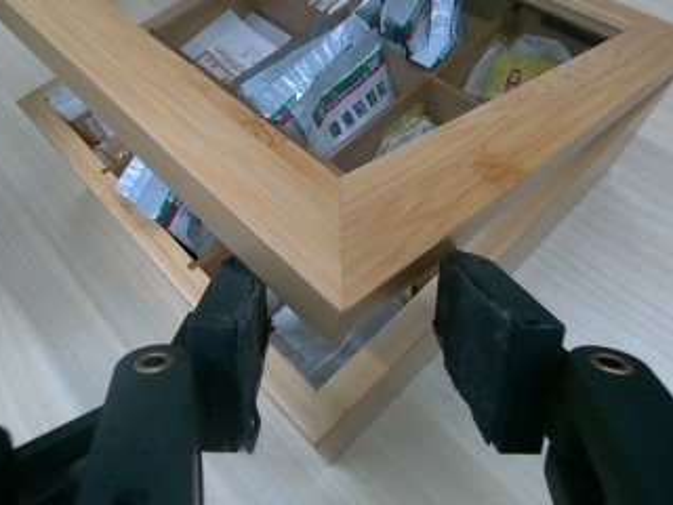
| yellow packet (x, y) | (526, 64) |
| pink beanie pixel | pink beanie not found |
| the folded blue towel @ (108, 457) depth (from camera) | not in frame |
